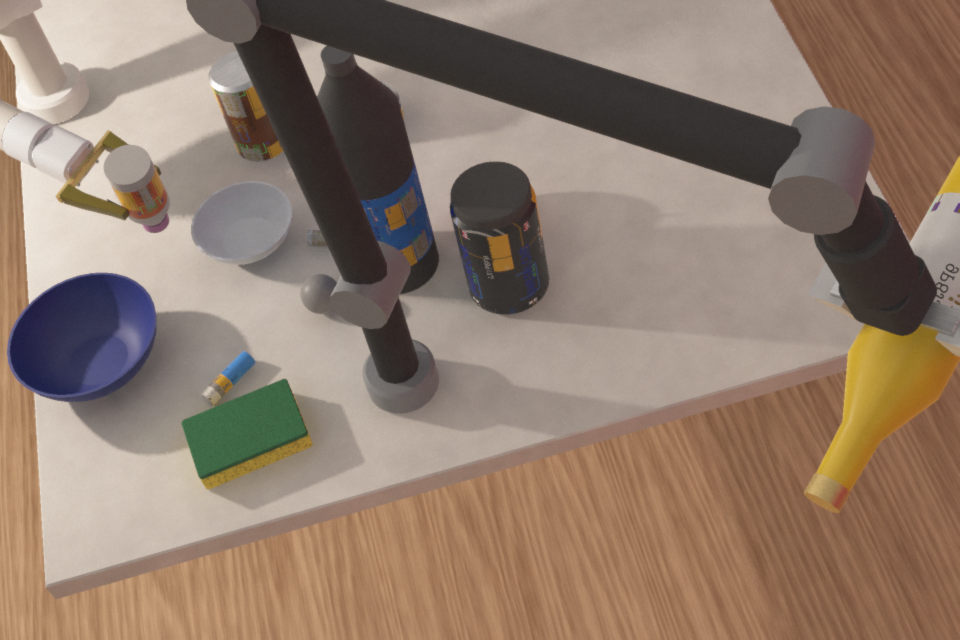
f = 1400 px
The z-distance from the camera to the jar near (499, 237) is 1.37 meters.
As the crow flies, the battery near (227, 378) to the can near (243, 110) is 0.32 meters.
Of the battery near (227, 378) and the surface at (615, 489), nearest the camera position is the battery near (227, 378).
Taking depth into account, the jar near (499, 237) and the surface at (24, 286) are 1.72 meters apart.
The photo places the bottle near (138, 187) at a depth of 1.45 meters.
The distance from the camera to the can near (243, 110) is 1.59 meters.
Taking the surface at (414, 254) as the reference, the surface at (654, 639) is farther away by 0.72 meters.
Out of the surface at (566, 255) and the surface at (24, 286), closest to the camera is the surface at (566, 255).
